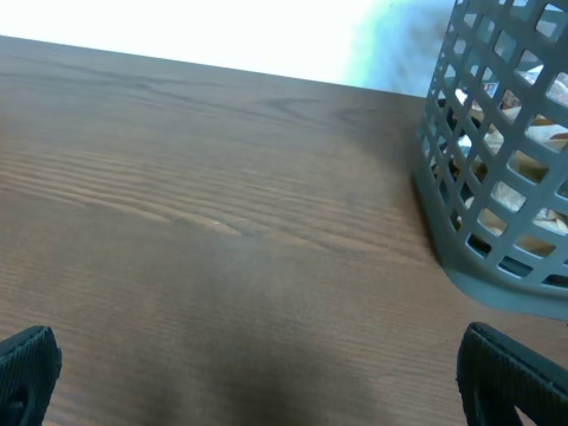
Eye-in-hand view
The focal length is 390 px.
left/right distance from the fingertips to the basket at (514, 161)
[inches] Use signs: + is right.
6.5

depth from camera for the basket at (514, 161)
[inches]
8.9

